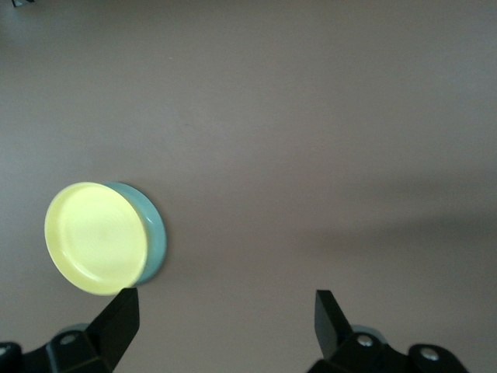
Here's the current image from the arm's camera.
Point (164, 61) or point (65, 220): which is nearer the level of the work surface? point (164, 61)
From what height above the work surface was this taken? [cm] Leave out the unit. 44
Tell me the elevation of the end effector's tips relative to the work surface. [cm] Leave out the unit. 29
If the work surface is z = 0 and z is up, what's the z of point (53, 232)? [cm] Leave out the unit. 4
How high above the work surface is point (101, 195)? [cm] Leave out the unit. 3
